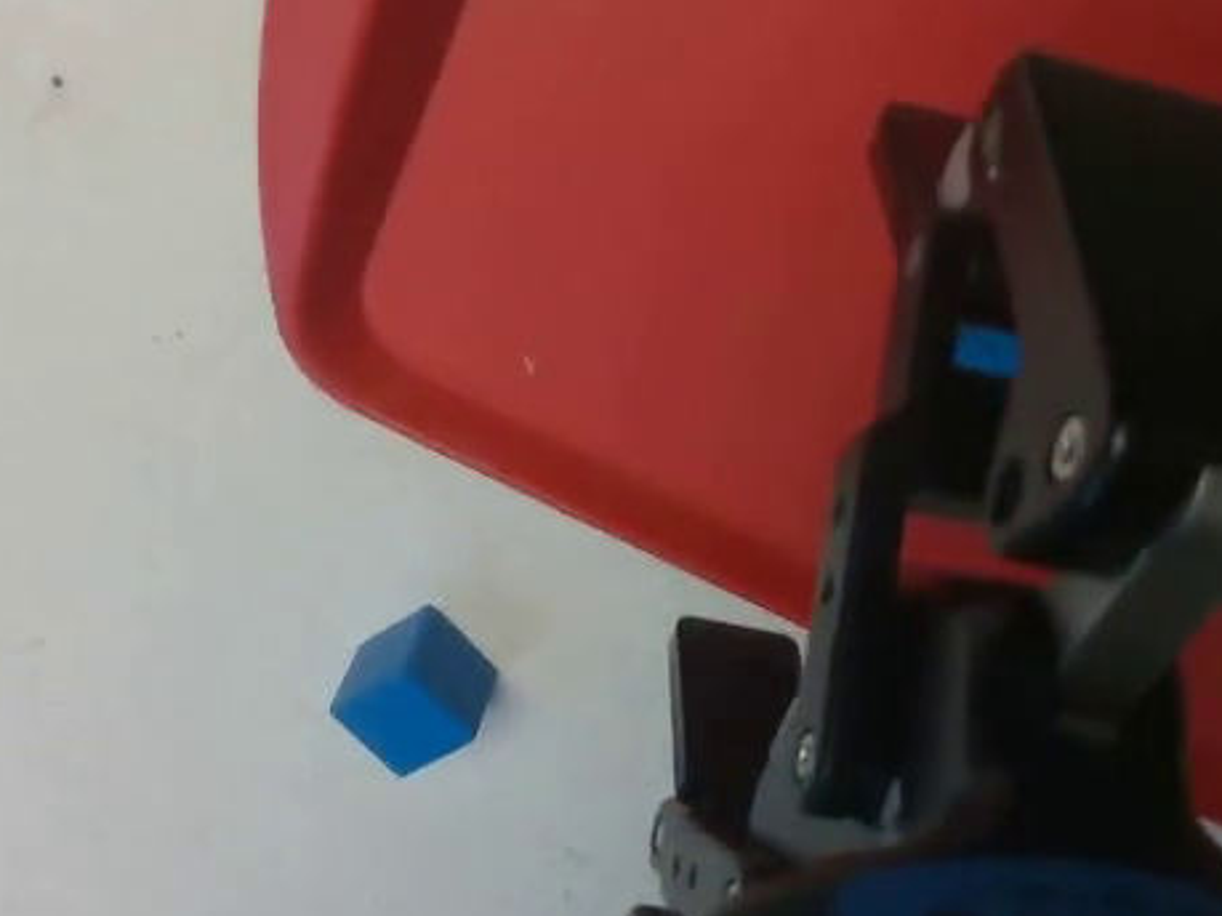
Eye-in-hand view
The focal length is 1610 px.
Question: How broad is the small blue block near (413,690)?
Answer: About 3.9 cm, judging by the image.

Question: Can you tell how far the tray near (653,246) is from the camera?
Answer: Maybe 36.7 cm.

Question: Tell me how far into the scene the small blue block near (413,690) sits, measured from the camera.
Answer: Its depth is about 41.9 cm.

